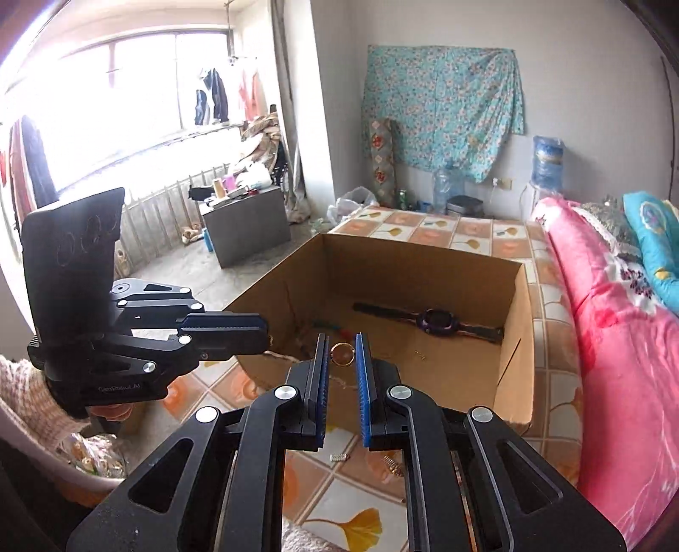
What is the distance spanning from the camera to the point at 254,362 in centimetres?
25.8

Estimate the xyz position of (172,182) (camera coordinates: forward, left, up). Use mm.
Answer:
(1983, 1679, 935)

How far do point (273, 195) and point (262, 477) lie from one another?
1.746 meters

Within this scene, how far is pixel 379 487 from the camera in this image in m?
0.187

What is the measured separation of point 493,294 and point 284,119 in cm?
198.8

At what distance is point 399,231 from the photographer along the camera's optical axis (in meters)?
0.643

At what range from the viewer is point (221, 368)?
0.329 meters

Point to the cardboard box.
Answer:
[514, 340]

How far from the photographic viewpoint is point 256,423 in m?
0.062

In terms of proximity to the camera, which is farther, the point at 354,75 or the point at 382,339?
the point at 354,75

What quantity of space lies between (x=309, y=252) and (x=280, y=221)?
1.455m

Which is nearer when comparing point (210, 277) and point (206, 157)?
point (210, 277)

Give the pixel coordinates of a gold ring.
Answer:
[342, 353]

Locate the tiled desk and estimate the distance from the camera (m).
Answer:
[556, 382], 0.221 m

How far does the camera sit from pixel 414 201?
7.196ft

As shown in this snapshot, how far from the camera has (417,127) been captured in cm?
183.1

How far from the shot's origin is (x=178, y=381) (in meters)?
0.305

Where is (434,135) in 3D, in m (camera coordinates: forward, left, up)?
(1.803, -0.715, 1.170)

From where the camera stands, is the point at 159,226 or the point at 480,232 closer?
the point at 480,232

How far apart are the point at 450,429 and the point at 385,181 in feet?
7.146
